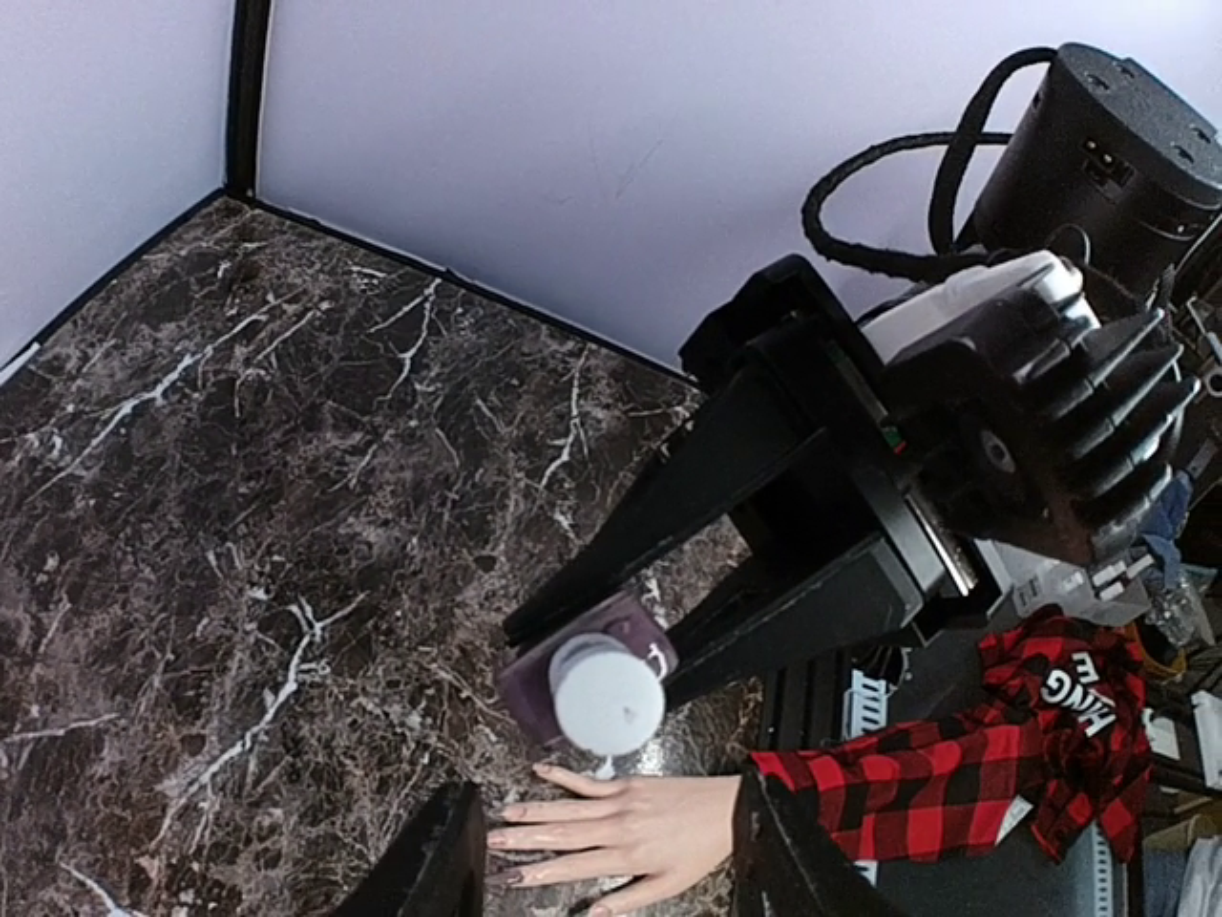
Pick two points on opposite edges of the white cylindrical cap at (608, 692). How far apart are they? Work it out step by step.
True size ≈ 1.5 cm
Opposite edges: (554, 704), (658, 683)
Apparent size = √((658 − 554)² + (704 − 683)²) = 106 px
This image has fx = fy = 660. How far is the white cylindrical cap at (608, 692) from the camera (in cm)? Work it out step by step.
Depth = focal length × true size ÷ apparent size = 660 × 1.5 ÷ 106 = 9.3 cm
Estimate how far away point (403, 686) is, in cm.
40.4
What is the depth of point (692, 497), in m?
0.14
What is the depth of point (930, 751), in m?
0.45
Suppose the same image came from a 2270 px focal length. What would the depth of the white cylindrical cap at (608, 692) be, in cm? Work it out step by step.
Depth = focal length × true size ÷ apparent size = 2270 × 1.5 ÷ 106 = 32.1 cm
